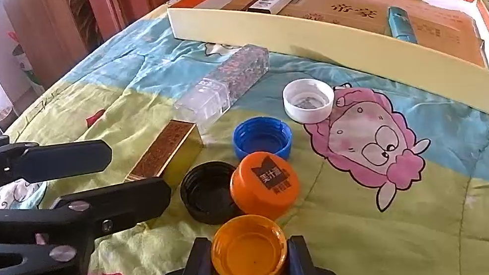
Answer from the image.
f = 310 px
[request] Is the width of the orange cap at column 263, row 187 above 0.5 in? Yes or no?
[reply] Yes
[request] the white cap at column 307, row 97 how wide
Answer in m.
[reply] 0.030 m
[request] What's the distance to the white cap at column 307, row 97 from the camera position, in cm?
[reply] 18.2 cm
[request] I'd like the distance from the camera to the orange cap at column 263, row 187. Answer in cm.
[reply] 12.7 cm
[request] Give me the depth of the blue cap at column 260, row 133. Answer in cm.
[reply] 16.7 cm
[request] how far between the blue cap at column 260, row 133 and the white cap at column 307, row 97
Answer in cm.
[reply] 4.1 cm
